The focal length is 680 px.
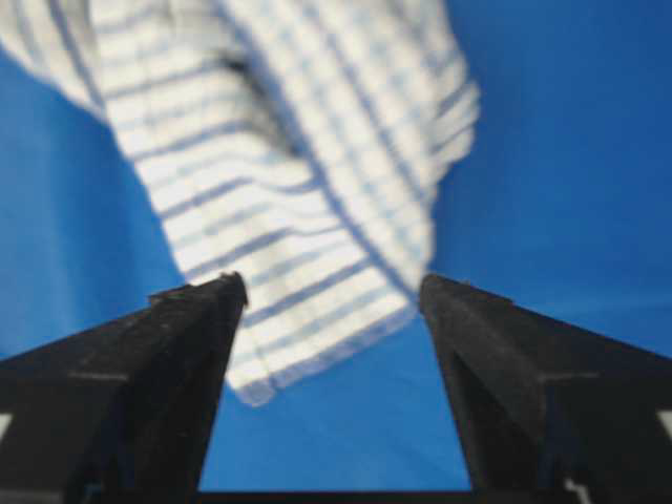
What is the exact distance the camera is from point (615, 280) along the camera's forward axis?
302 millimetres

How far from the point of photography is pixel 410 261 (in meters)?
0.286

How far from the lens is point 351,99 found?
265 millimetres

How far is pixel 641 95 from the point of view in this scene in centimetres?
30.5

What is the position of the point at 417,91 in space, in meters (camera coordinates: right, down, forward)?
(0.033, -0.066, 0.263)

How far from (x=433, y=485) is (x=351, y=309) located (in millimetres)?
84

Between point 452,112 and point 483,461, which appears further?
point 452,112

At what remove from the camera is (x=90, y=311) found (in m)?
0.287

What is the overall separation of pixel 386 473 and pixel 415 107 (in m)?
0.154

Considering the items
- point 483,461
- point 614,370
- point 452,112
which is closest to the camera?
point 614,370

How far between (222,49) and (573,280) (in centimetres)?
18.0

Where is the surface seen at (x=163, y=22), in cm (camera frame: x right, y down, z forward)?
(-6.8, -9.7, 27.7)

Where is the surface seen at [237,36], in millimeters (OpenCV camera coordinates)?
(-38, -91, 273)

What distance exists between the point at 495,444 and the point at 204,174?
0.643 ft

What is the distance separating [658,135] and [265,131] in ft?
0.576

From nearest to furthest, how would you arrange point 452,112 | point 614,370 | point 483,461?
point 614,370 < point 483,461 < point 452,112

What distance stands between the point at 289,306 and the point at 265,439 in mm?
58

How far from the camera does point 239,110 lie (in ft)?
0.910

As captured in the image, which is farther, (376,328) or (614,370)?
(376,328)

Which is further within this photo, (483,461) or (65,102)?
(65,102)

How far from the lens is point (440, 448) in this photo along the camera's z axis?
29.7cm

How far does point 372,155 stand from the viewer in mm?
265

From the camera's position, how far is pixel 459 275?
0.977ft
